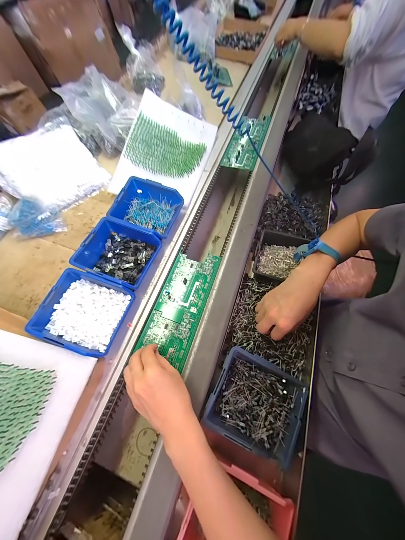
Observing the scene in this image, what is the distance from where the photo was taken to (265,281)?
0.40 m

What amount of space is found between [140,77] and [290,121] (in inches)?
21.41

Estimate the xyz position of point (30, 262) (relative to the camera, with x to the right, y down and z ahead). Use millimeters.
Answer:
(-380, -17, 398)

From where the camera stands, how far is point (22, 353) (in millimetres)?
272

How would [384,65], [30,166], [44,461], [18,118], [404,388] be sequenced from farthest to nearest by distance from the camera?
1. [18,118]
2. [384,65]
3. [30,166]
4. [44,461]
5. [404,388]

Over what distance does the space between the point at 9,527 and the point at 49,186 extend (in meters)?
0.55

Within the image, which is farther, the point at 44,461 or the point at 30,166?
the point at 30,166

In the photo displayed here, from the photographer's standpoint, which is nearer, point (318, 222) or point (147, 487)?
point (147, 487)

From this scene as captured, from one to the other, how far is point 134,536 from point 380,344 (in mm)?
393

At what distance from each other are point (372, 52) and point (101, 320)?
109.8 centimetres

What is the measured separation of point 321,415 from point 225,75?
1091mm

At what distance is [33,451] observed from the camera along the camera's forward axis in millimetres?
231

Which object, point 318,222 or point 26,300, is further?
point 318,222

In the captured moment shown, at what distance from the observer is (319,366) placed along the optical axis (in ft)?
1.11

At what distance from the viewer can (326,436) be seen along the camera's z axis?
339mm

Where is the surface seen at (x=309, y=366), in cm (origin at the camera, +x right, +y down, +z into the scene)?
(19.1, 17.3, 32.2)

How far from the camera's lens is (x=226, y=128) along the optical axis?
0.61m

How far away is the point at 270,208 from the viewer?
469 mm

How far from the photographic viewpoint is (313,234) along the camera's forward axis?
1.425 ft

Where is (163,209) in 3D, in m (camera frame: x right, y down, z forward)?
(-0.091, -0.140, 0.416)

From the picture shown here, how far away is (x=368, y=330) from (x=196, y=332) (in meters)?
0.25

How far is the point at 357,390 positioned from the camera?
0.765 ft

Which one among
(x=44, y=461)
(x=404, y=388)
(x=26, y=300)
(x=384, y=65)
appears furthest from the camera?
(x=384, y=65)
